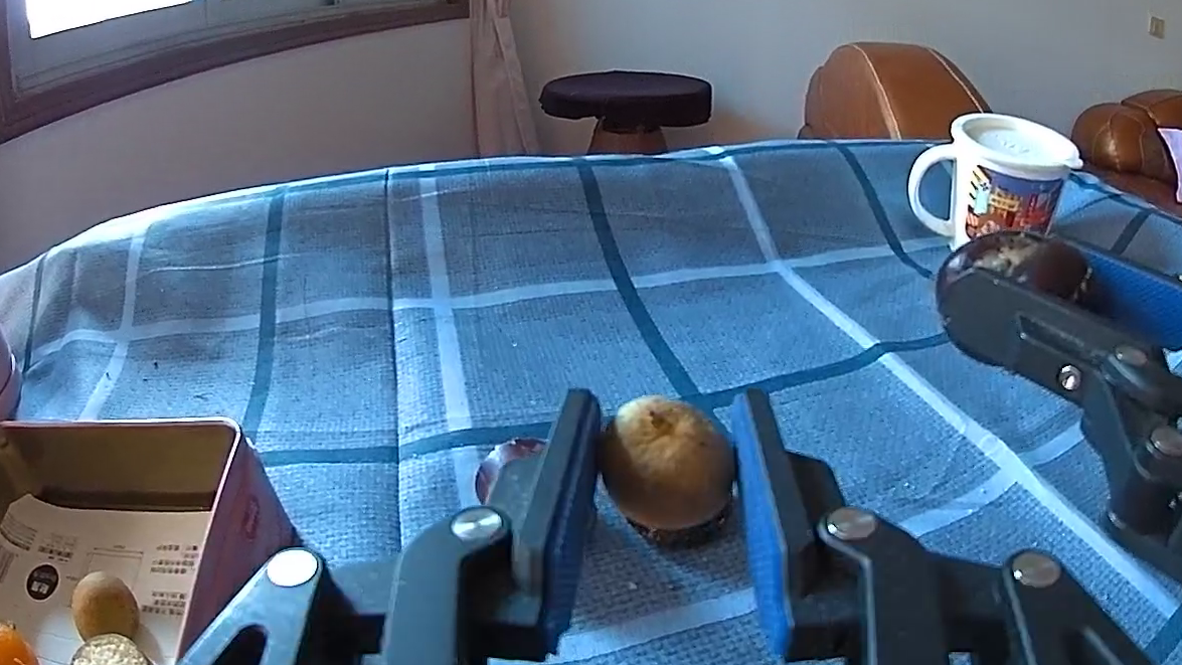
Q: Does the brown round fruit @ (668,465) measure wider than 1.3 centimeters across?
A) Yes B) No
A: A
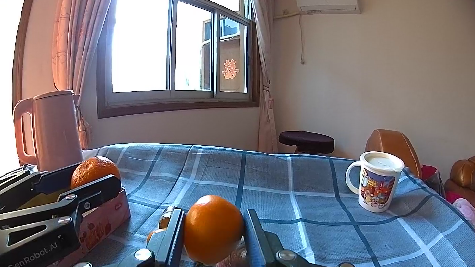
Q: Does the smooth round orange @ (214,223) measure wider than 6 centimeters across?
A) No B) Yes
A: A
